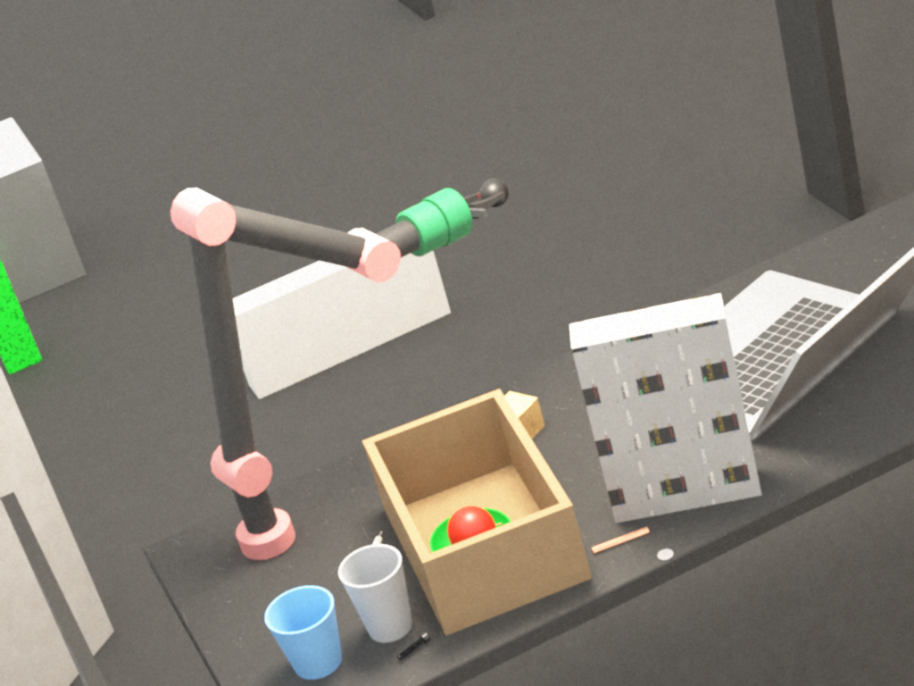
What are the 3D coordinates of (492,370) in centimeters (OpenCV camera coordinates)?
(7.2, 5.5, 428.8)

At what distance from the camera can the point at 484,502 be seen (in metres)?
2.870

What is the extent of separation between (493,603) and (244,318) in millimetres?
1752

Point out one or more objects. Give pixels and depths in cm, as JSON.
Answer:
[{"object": "bolt", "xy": [414, 646], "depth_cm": 264.8}]

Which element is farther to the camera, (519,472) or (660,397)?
(519,472)

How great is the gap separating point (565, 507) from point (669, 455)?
0.173 m

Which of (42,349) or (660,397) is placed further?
(42,349)

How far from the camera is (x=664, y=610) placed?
355.7cm

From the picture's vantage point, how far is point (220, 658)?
2.732m

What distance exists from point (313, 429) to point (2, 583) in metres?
0.861

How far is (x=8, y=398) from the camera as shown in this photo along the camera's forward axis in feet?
11.721

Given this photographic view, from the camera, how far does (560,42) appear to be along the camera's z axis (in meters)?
5.488

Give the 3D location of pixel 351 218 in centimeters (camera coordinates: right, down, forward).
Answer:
(-24.8, -29.2, 496.6)

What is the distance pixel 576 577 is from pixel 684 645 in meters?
0.848

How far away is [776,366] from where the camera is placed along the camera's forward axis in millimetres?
2953

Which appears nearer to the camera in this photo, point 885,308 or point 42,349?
point 885,308

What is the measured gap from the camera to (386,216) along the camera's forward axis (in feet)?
16.183

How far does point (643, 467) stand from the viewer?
2720 mm
